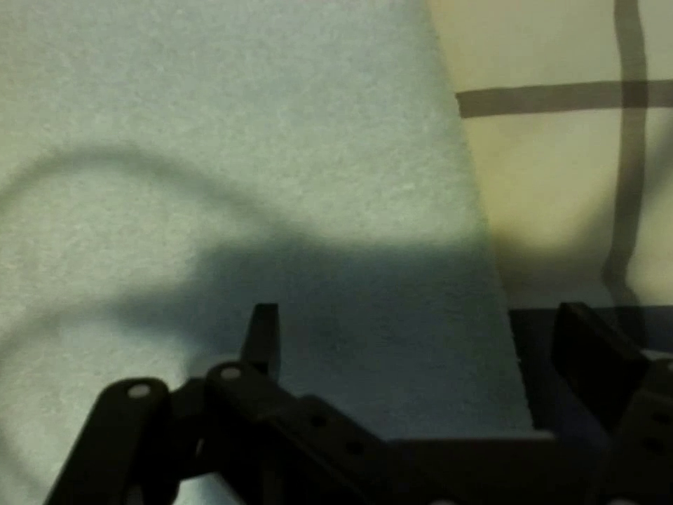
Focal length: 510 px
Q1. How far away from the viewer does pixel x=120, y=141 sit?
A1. 18 cm

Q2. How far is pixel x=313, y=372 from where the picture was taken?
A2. 17 cm

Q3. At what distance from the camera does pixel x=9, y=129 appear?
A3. 18 cm

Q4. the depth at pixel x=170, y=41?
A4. 18 cm

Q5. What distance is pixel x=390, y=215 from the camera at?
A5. 17 cm

